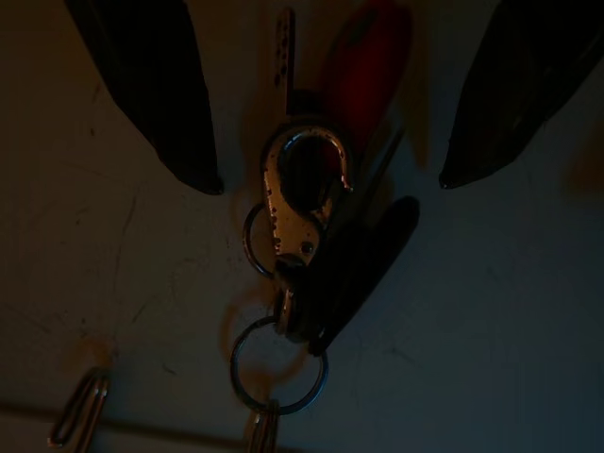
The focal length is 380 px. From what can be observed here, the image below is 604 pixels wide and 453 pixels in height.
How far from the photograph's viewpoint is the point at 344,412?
4.70 inches

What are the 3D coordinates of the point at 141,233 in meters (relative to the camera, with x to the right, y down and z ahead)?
(-0.050, 0.000, 0.115)

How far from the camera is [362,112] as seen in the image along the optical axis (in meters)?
0.091

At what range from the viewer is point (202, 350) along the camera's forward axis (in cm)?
11.8

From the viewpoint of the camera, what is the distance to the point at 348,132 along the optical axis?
0.289ft

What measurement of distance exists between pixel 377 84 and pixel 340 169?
23 millimetres

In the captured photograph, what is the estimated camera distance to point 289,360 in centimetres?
11.8

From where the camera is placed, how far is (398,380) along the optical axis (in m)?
0.120

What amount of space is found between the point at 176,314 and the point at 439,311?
0.083m

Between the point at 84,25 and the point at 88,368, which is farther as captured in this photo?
the point at 88,368

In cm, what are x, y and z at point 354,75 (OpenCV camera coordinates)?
(1.3, -3.8, 8.9)

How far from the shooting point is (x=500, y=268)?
115 millimetres

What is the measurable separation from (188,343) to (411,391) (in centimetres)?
7.4

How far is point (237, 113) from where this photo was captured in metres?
0.104

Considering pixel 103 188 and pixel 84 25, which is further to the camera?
pixel 103 188

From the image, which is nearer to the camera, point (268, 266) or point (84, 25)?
point (84, 25)

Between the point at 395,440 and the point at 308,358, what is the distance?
0.041 meters

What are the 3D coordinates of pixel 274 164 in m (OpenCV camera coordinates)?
(-0.007, -0.016, 0.089)

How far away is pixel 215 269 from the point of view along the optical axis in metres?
0.116

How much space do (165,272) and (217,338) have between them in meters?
0.026

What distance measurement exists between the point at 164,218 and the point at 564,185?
0.405 feet
